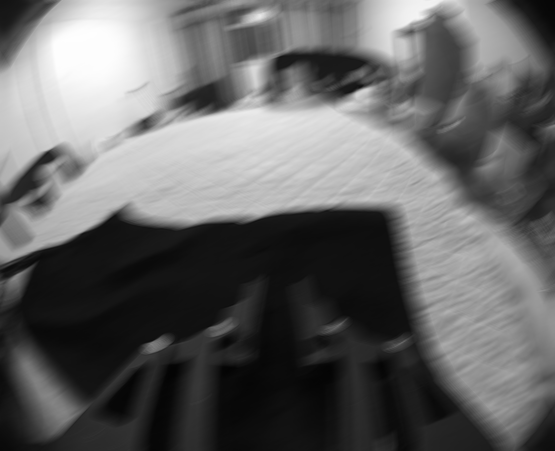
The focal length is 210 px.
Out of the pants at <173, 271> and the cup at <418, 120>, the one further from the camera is the cup.
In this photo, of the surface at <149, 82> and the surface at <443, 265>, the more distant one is the surface at <149, 82>.
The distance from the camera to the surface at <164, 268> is 16.0 cm.
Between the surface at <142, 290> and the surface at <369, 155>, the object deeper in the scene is the surface at <369, 155>.
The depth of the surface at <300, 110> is 46.7 cm.
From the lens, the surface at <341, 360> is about 6.1 cm away.
